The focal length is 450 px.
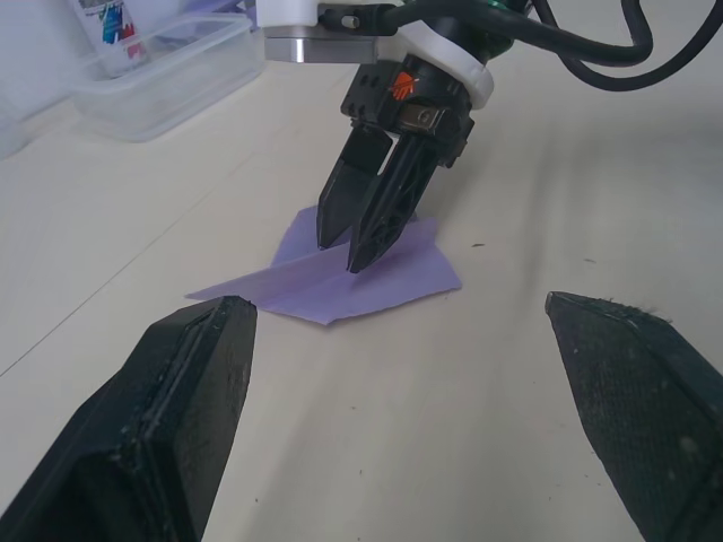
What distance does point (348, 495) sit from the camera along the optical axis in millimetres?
176

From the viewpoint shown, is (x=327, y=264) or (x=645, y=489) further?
(x=327, y=264)

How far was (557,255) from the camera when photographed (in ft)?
0.83

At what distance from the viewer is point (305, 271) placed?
0.25 meters

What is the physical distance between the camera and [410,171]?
218 millimetres

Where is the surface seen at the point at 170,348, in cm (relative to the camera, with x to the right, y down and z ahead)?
(-2.9, 1.2, 6.8)

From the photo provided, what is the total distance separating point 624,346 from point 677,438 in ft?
0.05

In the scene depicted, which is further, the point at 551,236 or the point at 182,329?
the point at 551,236

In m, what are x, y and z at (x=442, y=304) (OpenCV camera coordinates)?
(0.043, 0.019, 0.241)

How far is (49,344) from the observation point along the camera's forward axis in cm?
28.7

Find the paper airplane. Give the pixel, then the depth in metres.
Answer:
[340,277], 0.258 metres

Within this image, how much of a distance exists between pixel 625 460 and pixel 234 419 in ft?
0.23

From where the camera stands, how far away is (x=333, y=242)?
0.841ft

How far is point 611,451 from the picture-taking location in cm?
7.7

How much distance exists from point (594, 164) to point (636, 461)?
0.29 metres

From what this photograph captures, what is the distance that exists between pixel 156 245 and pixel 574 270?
0.965ft

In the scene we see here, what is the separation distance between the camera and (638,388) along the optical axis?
0.07m

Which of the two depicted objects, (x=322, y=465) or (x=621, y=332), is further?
(x=322, y=465)
